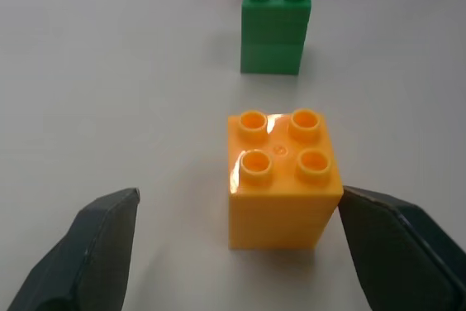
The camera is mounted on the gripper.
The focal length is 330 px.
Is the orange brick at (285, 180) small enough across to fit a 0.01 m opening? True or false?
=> false
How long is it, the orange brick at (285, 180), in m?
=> End to end, the orange brick at (285, 180) spans about 0.04 m.
